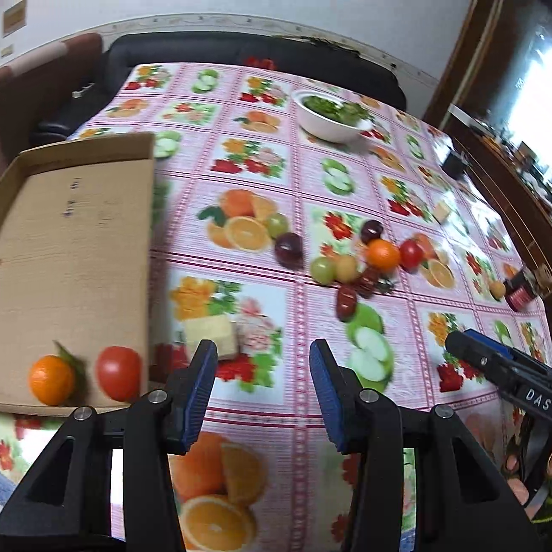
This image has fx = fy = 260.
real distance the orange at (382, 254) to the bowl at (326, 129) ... 0.251 m.
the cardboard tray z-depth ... 0.180 m.
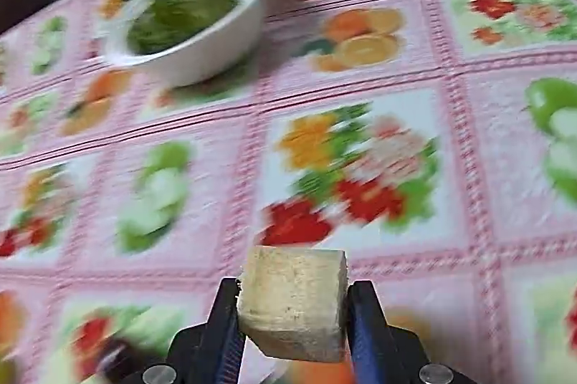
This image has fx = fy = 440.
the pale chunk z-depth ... 0.110 m.
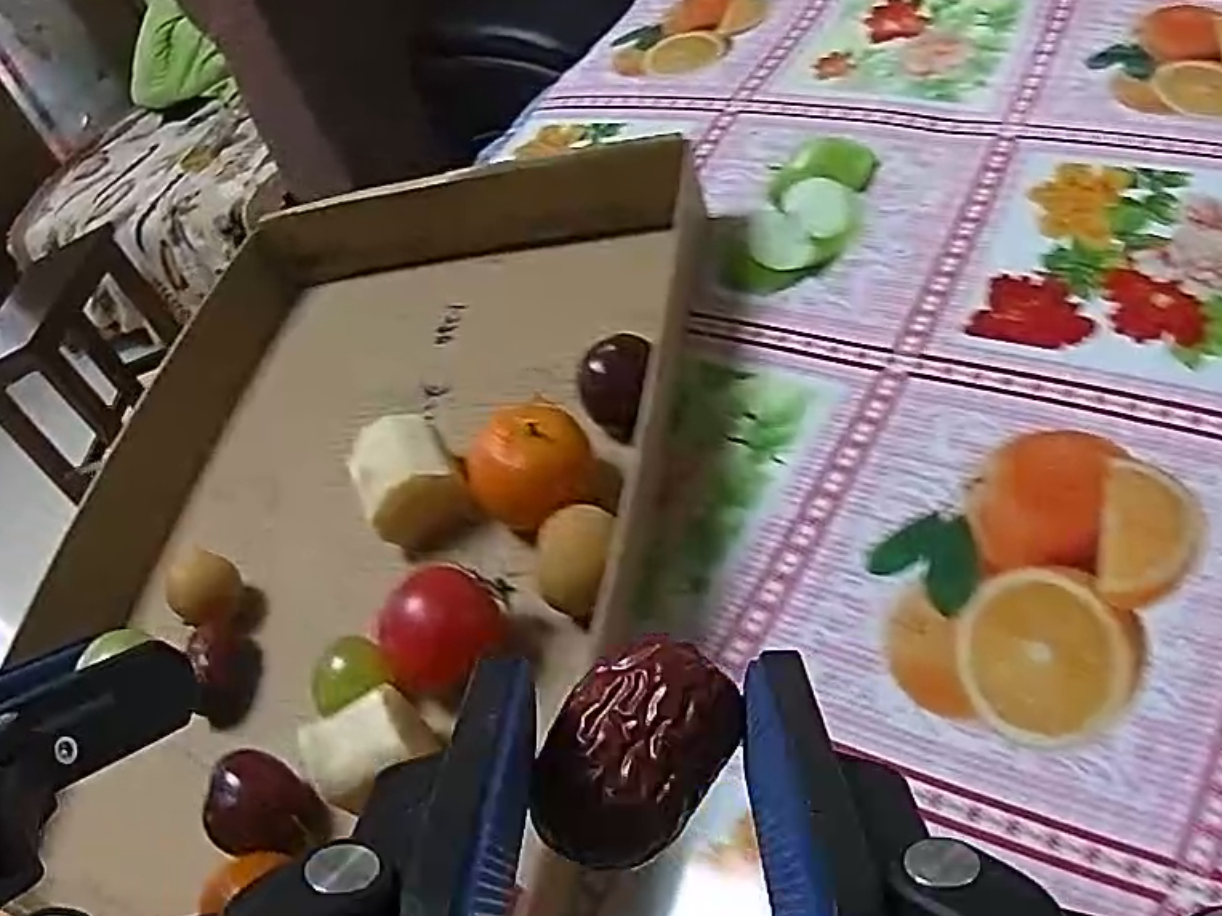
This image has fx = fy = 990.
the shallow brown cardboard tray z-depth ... 0.383 m.
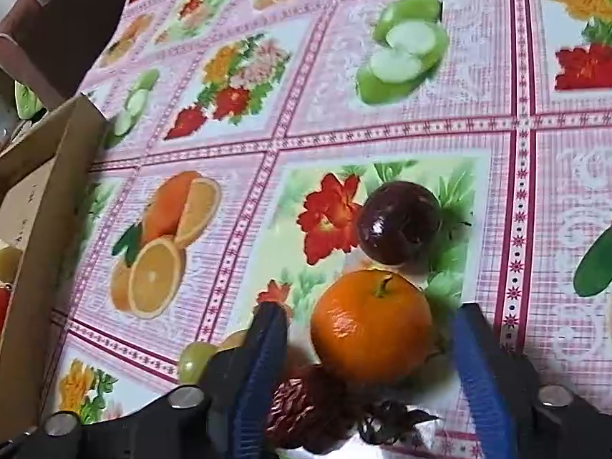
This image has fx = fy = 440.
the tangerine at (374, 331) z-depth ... 0.116 m.
